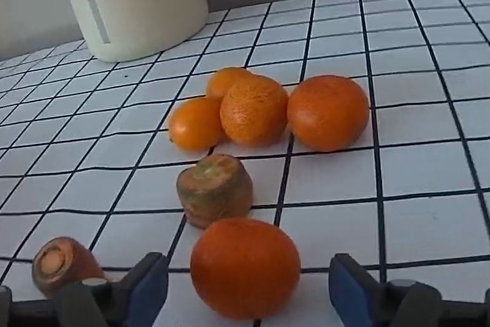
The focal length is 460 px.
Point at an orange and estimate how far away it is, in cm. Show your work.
Location: (245, 263)
Opposite edges: (190, 268), (300, 268)
Apparent size = 300 - 190 = 110 px
Physical size ≈ 3.9 cm
Depth = focal length * physical size / apparent size = 460 * 3.9 / 110 = 16.3 cm
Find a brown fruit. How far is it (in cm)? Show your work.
Location: (217, 187)
Opposite edges: (180, 200), (250, 178)
Apparent size = sqrt((250 - 180)^2 + (200 - 178)^2) = 73 px
Physical size ≈ 3.4 cm
Depth = focal length * physical size / apparent size = 460 * 3.4 / 73 = 21.4 cm
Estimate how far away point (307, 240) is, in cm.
19.5
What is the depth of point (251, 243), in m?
0.16
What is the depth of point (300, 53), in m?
0.35
